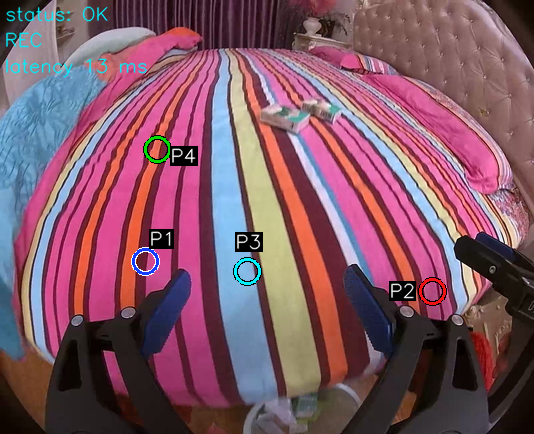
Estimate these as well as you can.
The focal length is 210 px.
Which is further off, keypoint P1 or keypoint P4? keypoint P4
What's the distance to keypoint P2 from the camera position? 0.165 m
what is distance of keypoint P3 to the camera 0.171 m
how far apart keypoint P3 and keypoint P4 0.230 m
